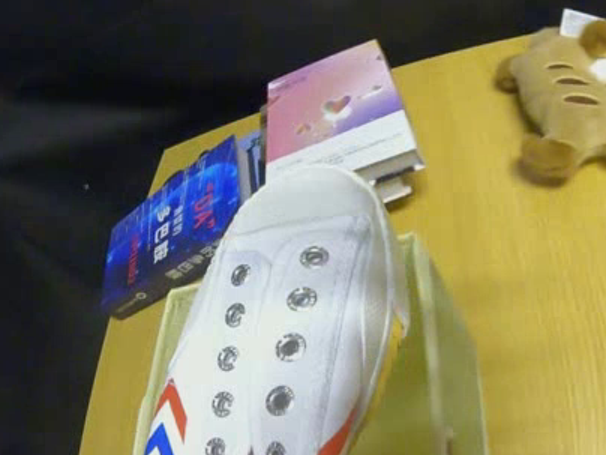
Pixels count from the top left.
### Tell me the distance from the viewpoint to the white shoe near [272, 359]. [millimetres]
139 mm.

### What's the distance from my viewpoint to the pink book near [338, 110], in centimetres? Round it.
I'd estimate 52 cm.

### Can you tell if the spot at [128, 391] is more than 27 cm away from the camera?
yes

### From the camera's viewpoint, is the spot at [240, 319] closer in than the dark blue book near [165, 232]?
yes

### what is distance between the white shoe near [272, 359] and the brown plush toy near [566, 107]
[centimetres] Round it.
Around 42 cm, point to point.

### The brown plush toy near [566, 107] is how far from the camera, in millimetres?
It's about 418 mm away.

